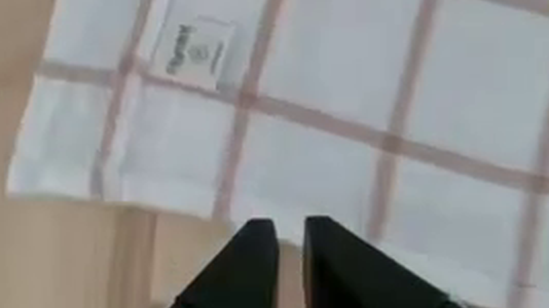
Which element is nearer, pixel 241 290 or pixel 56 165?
pixel 241 290

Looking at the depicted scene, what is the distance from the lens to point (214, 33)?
0.879ft

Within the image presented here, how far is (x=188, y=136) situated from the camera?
0.884ft

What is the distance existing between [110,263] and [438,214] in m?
0.13

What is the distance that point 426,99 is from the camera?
264mm

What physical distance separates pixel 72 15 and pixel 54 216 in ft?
0.28

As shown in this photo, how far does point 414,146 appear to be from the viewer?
0.26 meters

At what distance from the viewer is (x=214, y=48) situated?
26.8 cm

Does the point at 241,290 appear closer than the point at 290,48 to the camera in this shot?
Yes

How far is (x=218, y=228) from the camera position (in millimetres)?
270

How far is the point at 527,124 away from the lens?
0.26m

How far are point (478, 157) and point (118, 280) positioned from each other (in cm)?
15.2

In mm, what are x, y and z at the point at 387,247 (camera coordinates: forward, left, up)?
(265, -44, -36)

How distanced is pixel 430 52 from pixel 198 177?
0.343ft

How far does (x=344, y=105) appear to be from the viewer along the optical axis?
0.872 feet

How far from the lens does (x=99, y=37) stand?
269 millimetres

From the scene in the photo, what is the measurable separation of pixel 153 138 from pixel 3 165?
0.214ft

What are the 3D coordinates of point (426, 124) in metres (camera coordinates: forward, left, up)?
(0.264, -0.059, 0.012)

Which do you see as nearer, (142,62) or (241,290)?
(241,290)

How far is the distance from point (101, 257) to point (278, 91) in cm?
10.0

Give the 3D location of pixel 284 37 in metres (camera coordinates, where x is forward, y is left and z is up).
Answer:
(0.267, -0.004, 0.047)
